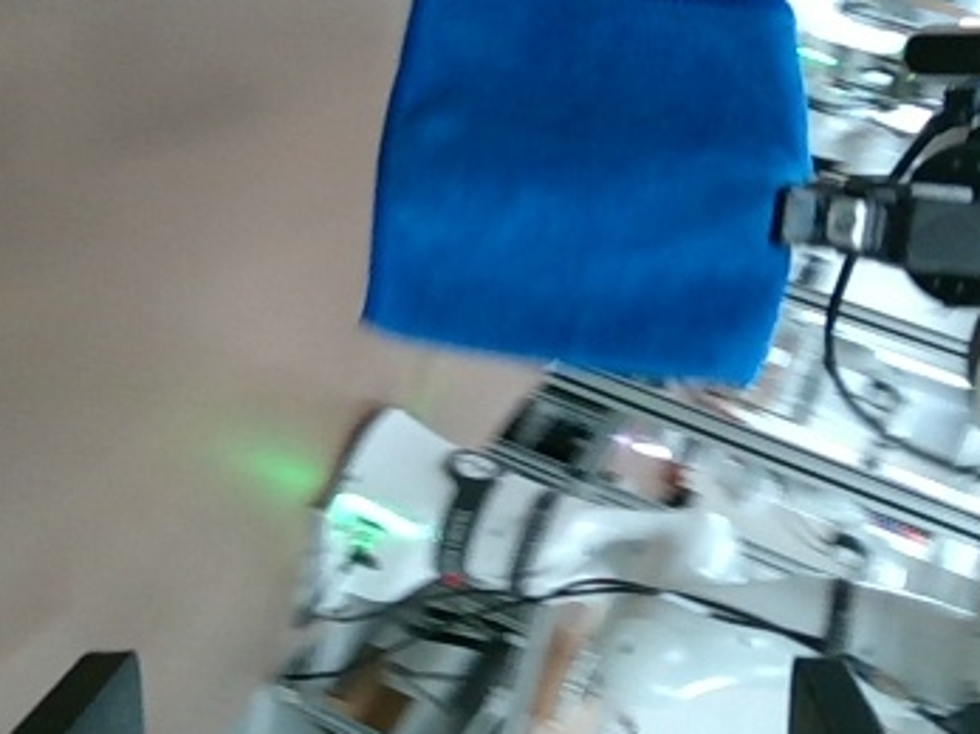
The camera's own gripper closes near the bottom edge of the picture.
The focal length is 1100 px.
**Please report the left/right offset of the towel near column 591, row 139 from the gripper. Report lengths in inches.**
right: 1.3

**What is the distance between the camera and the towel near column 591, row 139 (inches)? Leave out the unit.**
17.1

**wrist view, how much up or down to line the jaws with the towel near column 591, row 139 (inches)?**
up: 4.1

